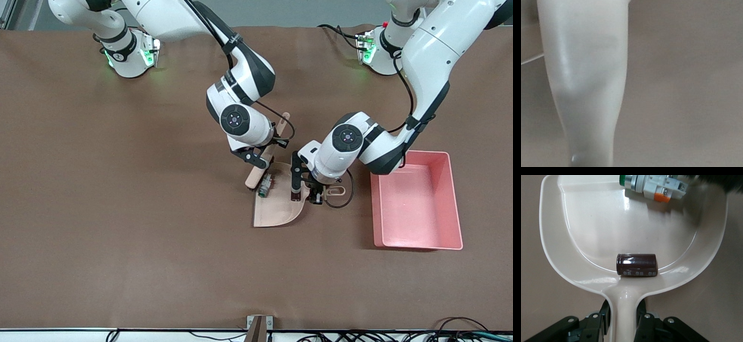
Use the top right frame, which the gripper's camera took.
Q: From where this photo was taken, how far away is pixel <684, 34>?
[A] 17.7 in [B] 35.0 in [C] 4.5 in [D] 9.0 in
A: [D]
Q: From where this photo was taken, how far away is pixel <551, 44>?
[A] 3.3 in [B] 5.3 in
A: [B]
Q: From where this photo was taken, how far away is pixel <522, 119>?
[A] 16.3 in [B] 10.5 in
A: [B]
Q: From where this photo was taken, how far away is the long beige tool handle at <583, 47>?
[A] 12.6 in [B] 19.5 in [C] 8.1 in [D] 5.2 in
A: [D]
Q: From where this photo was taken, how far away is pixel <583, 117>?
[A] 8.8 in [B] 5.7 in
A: [B]
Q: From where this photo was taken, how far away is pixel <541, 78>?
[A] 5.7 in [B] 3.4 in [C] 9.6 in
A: [C]
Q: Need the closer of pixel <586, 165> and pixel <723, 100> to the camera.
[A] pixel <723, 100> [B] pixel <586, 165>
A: [B]
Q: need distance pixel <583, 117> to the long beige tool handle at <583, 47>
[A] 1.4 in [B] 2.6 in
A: [A]
